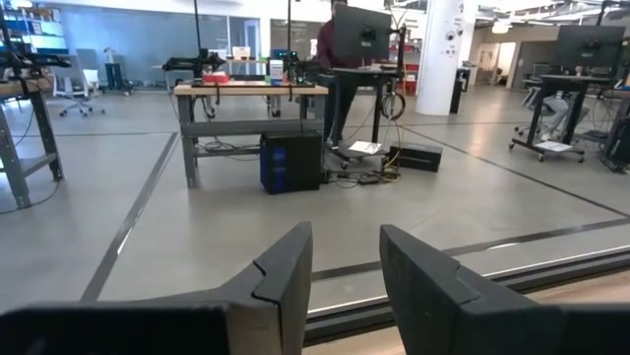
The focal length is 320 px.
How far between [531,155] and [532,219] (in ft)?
6.358

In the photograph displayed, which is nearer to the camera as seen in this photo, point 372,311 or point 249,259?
point 372,311

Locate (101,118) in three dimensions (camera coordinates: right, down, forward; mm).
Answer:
(-3221, -924, 4715)

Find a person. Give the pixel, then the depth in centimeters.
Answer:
(330, 39), 309.4 centimeters

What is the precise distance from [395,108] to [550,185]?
175.4 centimetres

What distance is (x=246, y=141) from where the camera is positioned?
10.305ft

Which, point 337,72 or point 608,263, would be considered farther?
point 337,72

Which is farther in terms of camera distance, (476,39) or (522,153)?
(476,39)

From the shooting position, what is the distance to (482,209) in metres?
2.511

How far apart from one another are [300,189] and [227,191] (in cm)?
63.1

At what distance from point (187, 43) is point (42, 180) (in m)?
3.441

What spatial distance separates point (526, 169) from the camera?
3.398 metres

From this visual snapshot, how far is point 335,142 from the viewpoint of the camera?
12.546 ft

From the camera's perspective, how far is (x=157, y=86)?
5448 millimetres

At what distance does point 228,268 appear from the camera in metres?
1.771

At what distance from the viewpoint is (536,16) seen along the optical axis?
5305 millimetres

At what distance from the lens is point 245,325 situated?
40mm

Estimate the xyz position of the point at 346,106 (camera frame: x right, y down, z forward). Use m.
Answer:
(0.338, -0.858, 3.667)
